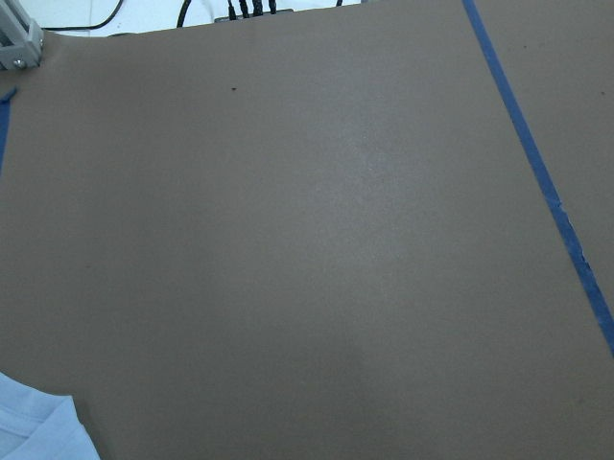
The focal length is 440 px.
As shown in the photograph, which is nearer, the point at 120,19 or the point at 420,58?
the point at 420,58

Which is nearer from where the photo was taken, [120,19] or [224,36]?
[224,36]

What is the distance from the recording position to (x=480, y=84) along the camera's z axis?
36.0 centimetres

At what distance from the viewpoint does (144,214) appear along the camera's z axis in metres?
0.317

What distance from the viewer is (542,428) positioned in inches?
9.96

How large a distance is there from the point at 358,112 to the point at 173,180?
6.00 inches

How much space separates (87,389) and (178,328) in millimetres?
63

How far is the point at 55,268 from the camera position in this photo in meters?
0.300

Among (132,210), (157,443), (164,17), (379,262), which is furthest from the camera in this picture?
(164,17)

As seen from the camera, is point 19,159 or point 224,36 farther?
point 224,36

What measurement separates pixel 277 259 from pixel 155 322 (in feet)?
0.288

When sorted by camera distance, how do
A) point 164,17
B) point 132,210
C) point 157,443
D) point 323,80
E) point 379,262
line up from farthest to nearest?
point 164,17 > point 323,80 > point 132,210 > point 379,262 > point 157,443

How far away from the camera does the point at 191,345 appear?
27.7cm

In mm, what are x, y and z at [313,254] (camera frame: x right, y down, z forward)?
(3, 18, 301)

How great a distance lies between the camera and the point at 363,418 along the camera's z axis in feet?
0.844

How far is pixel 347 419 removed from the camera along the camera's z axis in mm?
257

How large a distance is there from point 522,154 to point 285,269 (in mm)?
197

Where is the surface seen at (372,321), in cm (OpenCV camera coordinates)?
(4.1, 5.9, 28.1)

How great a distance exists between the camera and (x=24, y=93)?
1.200 feet

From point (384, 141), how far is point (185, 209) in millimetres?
157

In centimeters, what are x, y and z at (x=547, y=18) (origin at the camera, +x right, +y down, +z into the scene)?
(21.1, -18.6, 39.0)

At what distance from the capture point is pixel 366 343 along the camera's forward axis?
275 millimetres

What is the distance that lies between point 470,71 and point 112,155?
0.294m
